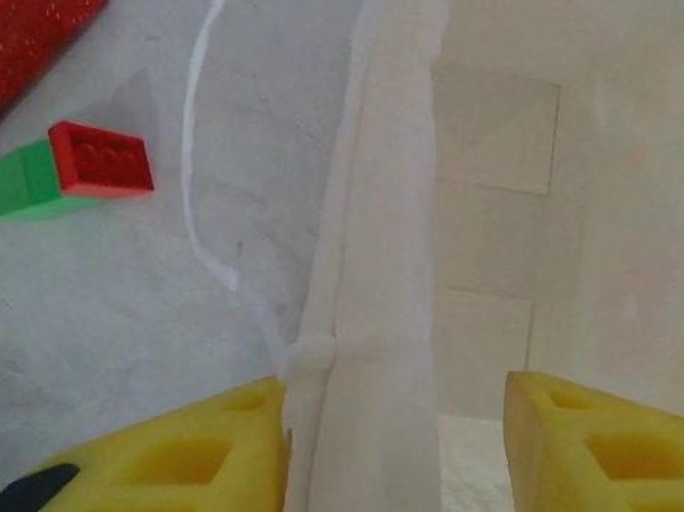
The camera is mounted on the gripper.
1. From the camera's view, to sweep the red-and-green brick near (69, 170) away from the gripper, do you sweep to the right? Return JSON.
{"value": "no"}
2. To push the red-and-green brick near (69, 170) away from the gripper, which side of it should your hand go on, right or left, as seen from the camera? Return JSON.
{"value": "right"}
3. If you cut the photo in half but wanted to keep the part of the white paper bag near (673, 127), which half would you keep, right or left? Return JSON.
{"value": "right"}
